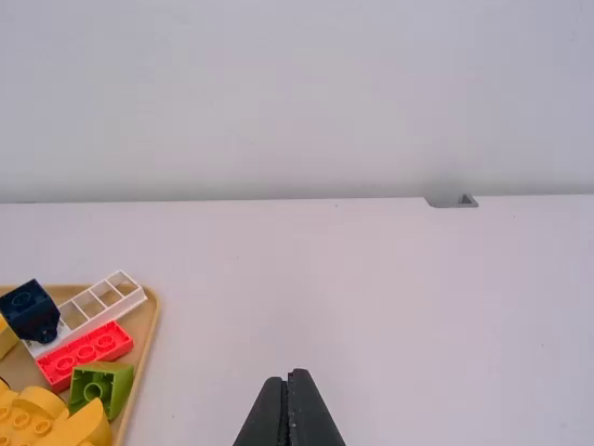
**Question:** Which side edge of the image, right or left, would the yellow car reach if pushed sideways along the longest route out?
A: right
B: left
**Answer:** A

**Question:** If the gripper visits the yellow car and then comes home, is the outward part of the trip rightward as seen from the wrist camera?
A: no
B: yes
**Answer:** A

